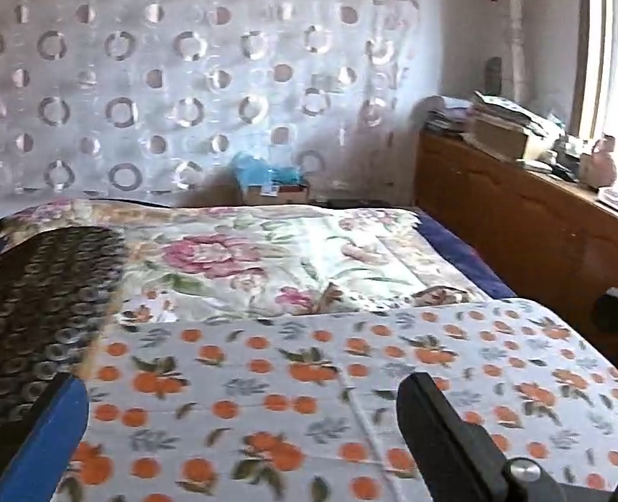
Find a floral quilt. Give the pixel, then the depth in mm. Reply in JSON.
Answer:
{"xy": [253, 263], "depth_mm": 1187}

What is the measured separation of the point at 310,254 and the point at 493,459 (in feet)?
3.937

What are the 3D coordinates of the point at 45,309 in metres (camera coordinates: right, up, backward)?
(-0.200, -0.044, -0.295)

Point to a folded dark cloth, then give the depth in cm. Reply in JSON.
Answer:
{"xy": [1, 328], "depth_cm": 26.3}

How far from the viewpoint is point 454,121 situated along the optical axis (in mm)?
2118

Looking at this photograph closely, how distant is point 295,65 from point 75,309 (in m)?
1.928

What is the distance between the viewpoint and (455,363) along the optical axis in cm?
44.6

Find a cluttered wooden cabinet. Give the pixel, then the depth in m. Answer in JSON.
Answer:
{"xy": [540, 220], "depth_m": 1.630}

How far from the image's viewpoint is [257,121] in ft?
6.746

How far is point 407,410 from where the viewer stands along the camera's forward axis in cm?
11.4

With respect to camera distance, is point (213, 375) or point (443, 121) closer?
point (213, 375)

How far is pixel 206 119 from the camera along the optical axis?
6.472 ft

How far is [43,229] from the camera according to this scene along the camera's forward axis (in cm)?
112.5

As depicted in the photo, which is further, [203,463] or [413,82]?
[413,82]

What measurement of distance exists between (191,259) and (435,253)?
0.763 metres

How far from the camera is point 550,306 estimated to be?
158.8 cm

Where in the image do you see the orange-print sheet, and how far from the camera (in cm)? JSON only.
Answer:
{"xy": [253, 472], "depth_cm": 29.1}

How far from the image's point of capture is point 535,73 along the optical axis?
190.2cm

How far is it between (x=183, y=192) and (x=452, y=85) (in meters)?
1.554

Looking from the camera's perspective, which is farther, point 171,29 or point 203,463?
point 171,29

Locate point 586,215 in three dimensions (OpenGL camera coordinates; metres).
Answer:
(1.045, 0.138, -1.416)

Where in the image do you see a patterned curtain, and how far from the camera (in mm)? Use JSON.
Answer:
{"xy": [181, 70], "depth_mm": 1834}
